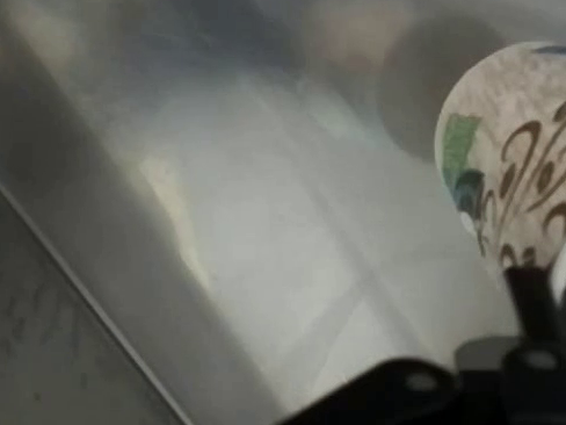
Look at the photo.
(1) What's the as-the-crow-flies distance from the spot at <131, 364> to the spot at <289, 67>? Give it in centimeters.
Solution: 12 cm
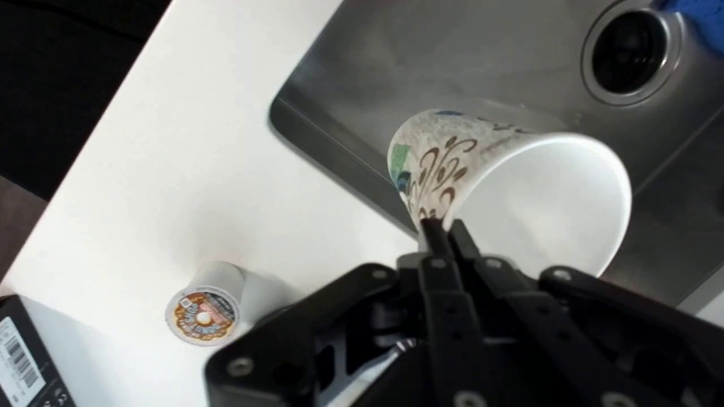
(2) What's the as-the-crow-flies distance from the spot at <166, 221> to the spot at <479, 44>? Give it in centimeters.
Solution: 35 cm
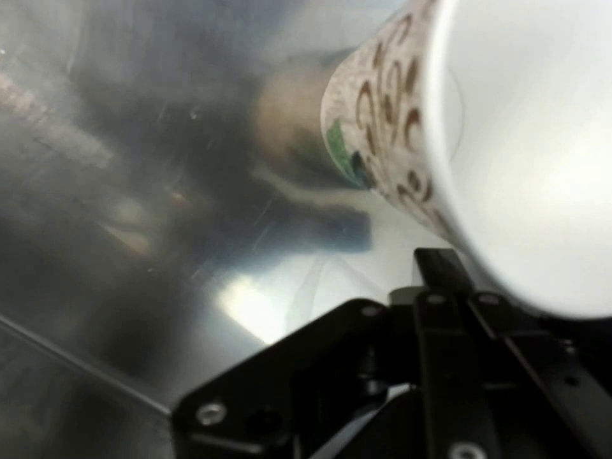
(3) What's the as-the-crow-flies distance from the spot at <141, 266> to the spot at <52, 268>? Give it in centimeters.
Solution: 3 cm
